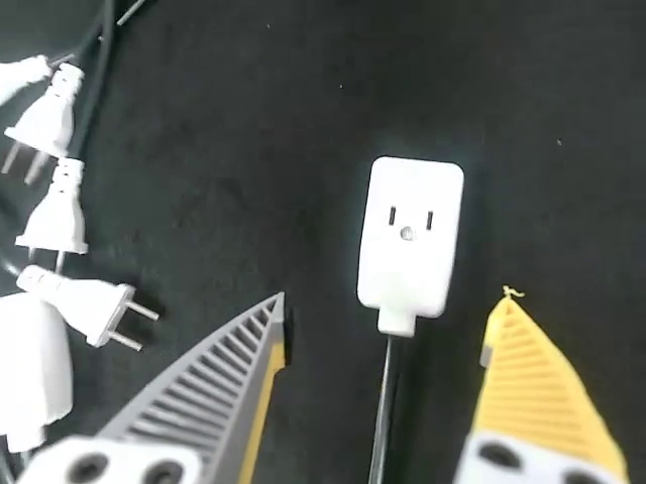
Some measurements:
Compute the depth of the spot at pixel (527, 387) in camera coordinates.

I'd estimate 9.2 centimeters.

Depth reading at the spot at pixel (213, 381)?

Looks like 9.3 centimeters.

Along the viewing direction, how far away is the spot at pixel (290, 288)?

Depth: 17.6 centimeters.

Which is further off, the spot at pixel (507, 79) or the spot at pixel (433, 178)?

The spot at pixel (507, 79) is deeper.

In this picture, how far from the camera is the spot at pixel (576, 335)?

It's about 15.8 centimeters away.

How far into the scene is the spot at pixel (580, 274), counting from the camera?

Around 16.0 centimeters.

